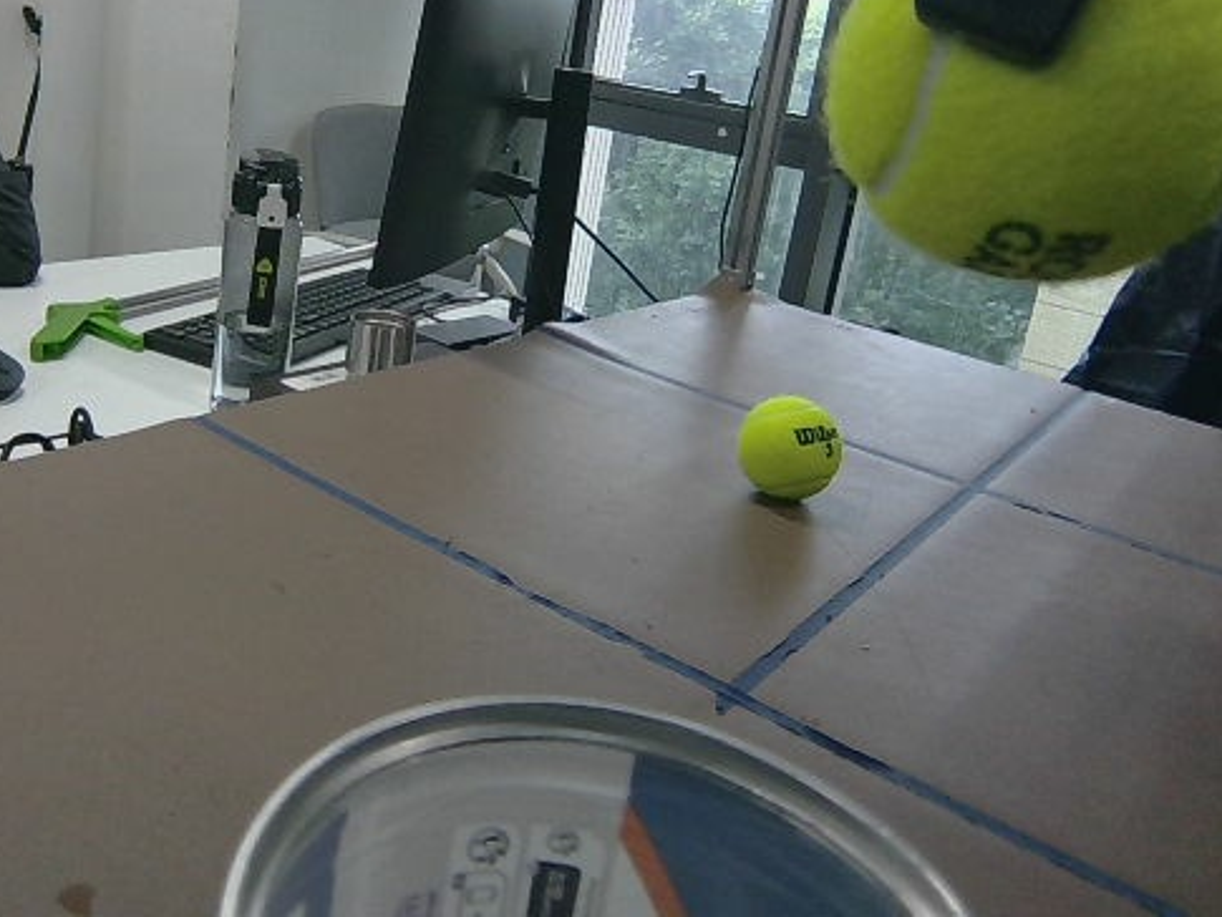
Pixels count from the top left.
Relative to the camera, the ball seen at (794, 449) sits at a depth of 75 cm.
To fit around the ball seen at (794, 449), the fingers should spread 7 cm.
